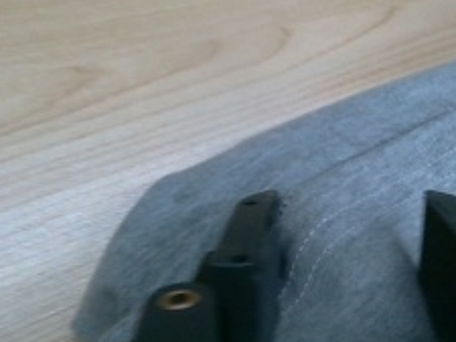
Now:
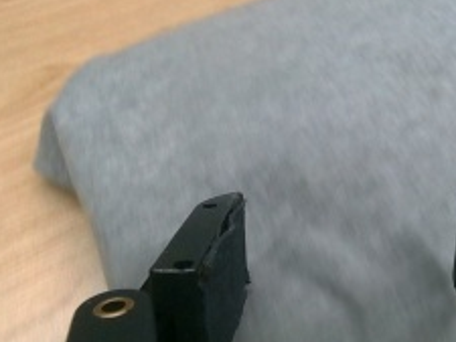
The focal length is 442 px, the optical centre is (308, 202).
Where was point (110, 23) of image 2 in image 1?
[153, 21]
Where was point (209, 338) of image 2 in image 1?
on the gripper
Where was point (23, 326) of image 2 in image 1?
out of view
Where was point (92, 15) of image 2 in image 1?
[132, 5]
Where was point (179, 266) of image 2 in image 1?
on the gripper
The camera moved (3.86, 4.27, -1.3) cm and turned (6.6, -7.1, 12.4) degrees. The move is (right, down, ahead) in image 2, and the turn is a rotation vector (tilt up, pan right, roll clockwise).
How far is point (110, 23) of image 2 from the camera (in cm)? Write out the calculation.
Same point in image 1: (153, 21)
Lens distortion: small
With the camera's turn undone = (153, 21) rotated by (-6.6, 7.1, -12.4) degrees = (189, 112)
Disparity in y = 112 - 23 = 89 px
Pixels from centre = 112 - 202 = -90 px
Depth = (focal length × move down - pixels from centre × move ahead) / disparity = (442 × 4.27 - (-90) × (-1.3)) / 89 = (1887.34 - 117) / 89 = 1770.34 / 89 = 19.9 cm
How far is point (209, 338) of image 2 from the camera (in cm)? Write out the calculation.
Same point in image 1: it moves with the camera, so can't triangulate
Depth ≈ 7.0 cm
